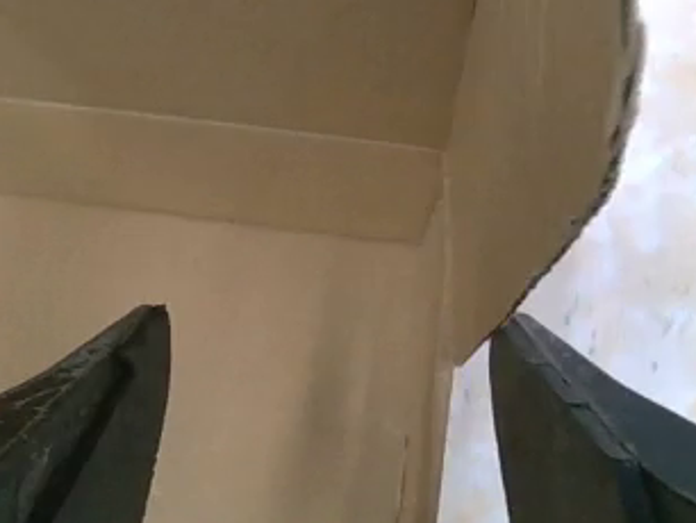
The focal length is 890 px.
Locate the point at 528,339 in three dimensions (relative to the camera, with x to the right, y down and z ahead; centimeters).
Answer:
(2.7, 1.2, 13.3)

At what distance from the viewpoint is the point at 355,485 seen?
0.863 ft

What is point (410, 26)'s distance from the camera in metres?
0.178

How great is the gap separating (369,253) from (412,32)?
0.376 feet

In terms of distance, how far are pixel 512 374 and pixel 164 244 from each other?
0.174 m

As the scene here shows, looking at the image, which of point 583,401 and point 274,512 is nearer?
point 583,401

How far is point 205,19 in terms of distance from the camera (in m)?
0.185

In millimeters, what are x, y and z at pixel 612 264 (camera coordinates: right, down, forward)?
(84, 1, 283)

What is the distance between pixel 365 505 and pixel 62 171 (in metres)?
0.135

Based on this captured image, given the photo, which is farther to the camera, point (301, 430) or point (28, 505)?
point (301, 430)

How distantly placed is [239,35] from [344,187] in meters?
0.073

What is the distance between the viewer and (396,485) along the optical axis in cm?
26.3

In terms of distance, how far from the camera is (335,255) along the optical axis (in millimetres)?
286

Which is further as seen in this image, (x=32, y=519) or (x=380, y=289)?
(x=380, y=289)

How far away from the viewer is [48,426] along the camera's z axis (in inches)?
3.75

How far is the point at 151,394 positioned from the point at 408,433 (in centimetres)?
14.0

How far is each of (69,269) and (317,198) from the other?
86mm

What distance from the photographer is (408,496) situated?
26.2 centimetres

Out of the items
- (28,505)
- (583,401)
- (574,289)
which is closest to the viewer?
(28,505)

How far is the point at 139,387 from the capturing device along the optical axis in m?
0.131

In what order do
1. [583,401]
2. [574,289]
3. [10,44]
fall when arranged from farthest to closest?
[574,289]
[10,44]
[583,401]

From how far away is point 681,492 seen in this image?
79mm

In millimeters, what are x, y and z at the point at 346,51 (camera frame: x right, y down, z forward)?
(0, -45, 189)
